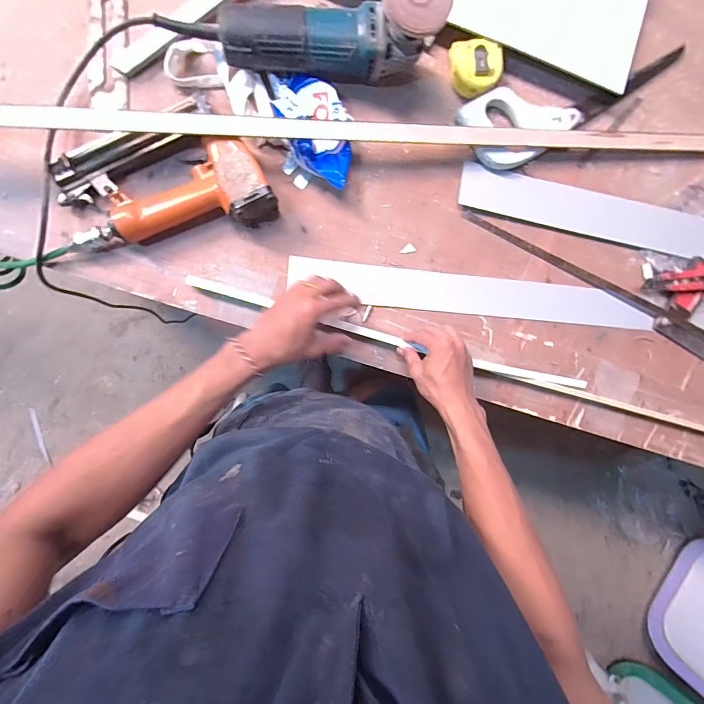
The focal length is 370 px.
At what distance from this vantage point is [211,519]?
24.4 centimetres

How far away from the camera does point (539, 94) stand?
53.3cm

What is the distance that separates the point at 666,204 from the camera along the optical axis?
0.562 metres

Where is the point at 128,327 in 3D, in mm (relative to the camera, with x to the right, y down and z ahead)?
(-774, -83, 1279)

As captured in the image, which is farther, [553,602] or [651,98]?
[651,98]

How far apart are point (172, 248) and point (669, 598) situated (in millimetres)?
2179

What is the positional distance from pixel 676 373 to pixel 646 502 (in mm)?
1258

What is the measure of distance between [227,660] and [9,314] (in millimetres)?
1586

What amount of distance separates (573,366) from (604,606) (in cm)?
155.4

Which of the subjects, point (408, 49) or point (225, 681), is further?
point (408, 49)

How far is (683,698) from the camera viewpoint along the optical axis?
135.7 centimetres

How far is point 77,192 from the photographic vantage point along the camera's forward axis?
0.460m

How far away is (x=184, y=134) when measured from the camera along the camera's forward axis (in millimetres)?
481

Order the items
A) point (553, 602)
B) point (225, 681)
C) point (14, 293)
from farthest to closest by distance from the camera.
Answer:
point (14, 293), point (553, 602), point (225, 681)

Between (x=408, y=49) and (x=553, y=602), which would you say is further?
(x=408, y=49)

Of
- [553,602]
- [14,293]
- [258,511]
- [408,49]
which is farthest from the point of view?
[14,293]

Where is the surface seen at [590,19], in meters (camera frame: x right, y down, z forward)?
(0.344, -0.480, 0.533)

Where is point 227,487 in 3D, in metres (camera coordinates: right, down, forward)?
(-0.101, 0.109, 0.299)

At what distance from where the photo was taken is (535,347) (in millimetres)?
562

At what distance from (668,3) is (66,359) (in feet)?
5.631

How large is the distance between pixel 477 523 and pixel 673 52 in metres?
0.717

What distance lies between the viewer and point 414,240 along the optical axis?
0.531 metres

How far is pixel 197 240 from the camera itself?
49.8 centimetres
